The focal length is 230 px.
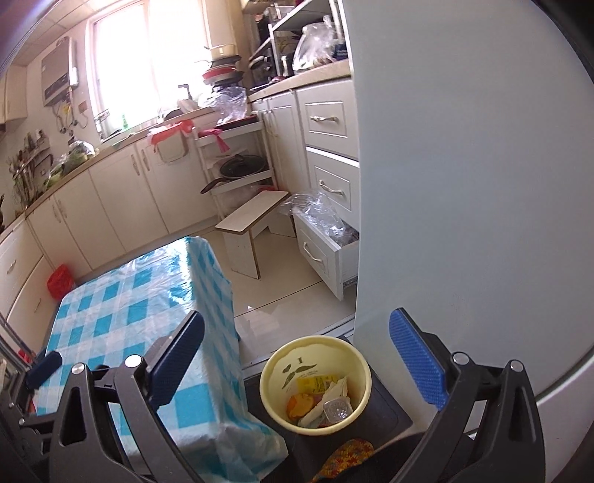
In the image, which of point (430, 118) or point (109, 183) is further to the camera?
point (109, 183)

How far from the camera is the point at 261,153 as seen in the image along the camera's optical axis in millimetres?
1296

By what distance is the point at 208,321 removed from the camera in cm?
40.2

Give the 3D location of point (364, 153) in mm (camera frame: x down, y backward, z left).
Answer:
(-133, -289, -94)

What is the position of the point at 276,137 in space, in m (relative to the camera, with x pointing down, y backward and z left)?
(-0.530, -0.996, 0.098)

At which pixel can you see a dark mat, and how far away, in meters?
[386, 409], 0.475 meters

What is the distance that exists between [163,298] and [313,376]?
1.384 ft

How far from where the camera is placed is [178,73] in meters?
1.197

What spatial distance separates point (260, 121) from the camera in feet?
3.374

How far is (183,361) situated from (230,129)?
1129mm

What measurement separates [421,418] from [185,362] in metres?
0.593

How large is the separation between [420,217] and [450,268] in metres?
0.071

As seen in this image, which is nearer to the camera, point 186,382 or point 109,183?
point 186,382

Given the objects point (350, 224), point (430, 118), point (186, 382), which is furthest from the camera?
point (350, 224)

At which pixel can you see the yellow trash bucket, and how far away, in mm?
[277,366], 453 mm

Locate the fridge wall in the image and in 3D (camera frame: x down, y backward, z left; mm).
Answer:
[483,186], at (-57, -150, -168)

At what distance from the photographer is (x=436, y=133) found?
17.5 centimetres

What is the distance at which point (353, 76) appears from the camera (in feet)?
0.757

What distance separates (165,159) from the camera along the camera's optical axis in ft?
3.423

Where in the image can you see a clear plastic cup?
(338, 409)

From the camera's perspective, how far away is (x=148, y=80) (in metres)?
1.134
